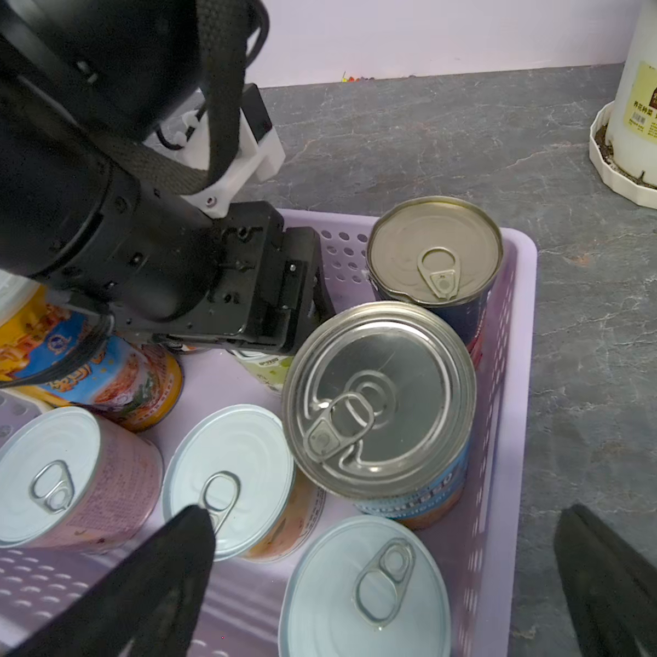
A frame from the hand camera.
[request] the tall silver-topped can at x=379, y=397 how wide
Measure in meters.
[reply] 0.084 m
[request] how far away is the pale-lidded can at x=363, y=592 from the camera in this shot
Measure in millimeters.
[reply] 166 mm
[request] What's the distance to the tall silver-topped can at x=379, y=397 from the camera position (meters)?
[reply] 0.161 m
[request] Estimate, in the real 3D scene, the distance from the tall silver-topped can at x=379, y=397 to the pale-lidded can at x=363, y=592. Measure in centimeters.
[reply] 8.4 cm
